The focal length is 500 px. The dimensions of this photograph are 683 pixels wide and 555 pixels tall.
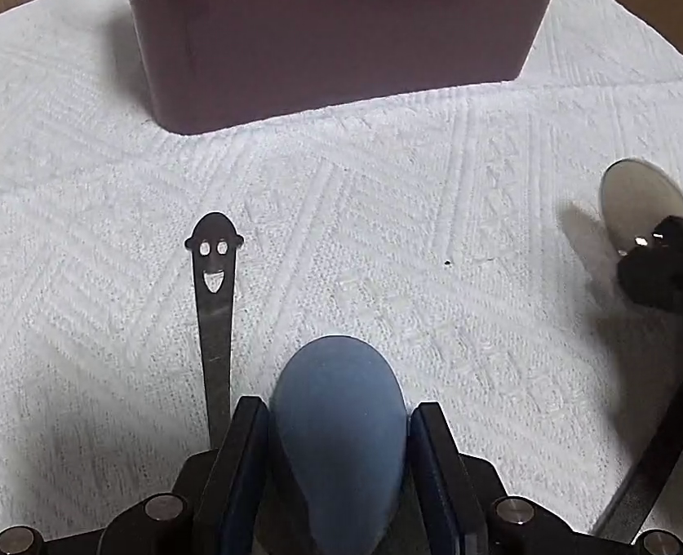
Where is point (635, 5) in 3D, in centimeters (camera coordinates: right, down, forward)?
(35.8, -33.1, 46.8)

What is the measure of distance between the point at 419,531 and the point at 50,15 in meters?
0.311

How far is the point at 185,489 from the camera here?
0.086 meters

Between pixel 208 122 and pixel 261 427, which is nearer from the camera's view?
pixel 261 427

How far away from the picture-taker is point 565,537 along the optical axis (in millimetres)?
67

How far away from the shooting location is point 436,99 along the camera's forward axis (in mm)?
207

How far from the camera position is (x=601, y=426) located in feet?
0.435

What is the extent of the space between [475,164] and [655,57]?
21.7cm

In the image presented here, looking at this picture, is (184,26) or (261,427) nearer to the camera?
(261,427)

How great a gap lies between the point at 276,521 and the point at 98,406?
5.7 cm

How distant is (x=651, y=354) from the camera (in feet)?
0.486

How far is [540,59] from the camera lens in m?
0.241

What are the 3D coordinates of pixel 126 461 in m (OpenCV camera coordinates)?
(-0.055, 0.047, 0.115)

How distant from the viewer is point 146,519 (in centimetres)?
7.1

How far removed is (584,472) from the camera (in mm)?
125

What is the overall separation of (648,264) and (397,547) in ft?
0.358

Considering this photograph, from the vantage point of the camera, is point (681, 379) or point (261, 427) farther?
point (681, 379)
